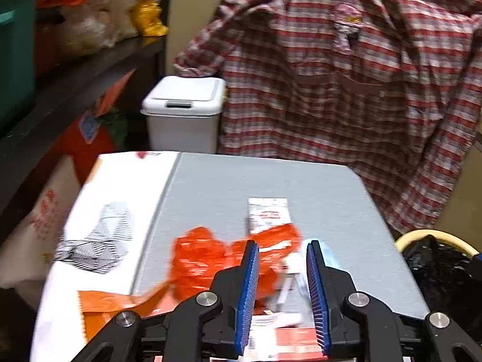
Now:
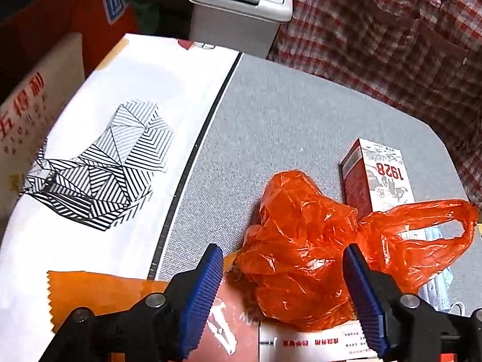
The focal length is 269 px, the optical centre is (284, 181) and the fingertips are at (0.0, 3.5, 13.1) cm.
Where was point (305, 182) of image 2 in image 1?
[203, 233]
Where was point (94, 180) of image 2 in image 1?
[96, 249]
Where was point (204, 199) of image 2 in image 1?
[159, 252]
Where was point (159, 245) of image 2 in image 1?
[134, 279]
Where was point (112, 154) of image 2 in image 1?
[105, 234]
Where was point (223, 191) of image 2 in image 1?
[169, 247]
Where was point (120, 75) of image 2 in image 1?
[101, 186]
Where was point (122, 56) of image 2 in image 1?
[100, 173]
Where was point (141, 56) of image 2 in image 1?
[112, 170]
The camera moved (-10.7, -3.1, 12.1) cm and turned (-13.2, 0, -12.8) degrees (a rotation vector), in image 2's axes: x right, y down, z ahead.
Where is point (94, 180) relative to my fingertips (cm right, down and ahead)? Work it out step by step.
In image 1: (96, 249)
Lens distortion: too large to triangulate
Depth by eye ≈ 15.6 cm
Right of the camera ≈ -13.5 cm
Down from the camera ≈ -0.1 cm
From the fingertips = (right, down, depth) - fingertips = (-13.5, -0.1, 15.6) - (0.0, 3.5, 13.1) = (-13.5, -3.6, 2.5) cm
Between the fingers? no
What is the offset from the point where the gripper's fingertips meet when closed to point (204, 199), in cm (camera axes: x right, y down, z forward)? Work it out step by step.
In image 1: (159, 252)
Lens distortion: too large to triangulate
Depth by eye ≈ 18.6 cm
Right of the camera ≈ -5.7 cm
Down from the camera ≈ 1.3 cm
From the fingertips = (right, down, depth) - fingertips = (-5.7, 1.3, 18.6) - (0.0, 3.5, 13.1) = (-5.7, -2.2, 5.5) cm
Between the fingers? no
